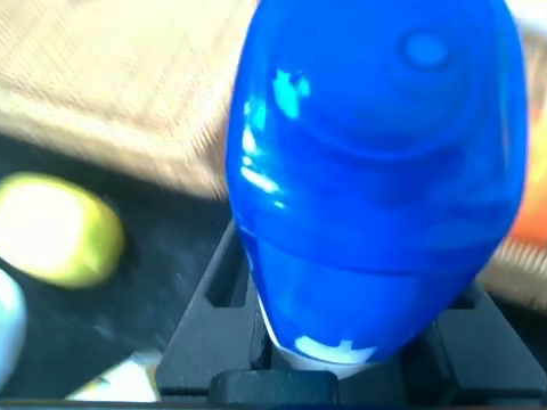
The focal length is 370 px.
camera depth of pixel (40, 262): 0.235 metres
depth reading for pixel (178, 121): 0.302 metres
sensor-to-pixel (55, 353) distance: 0.259 metres
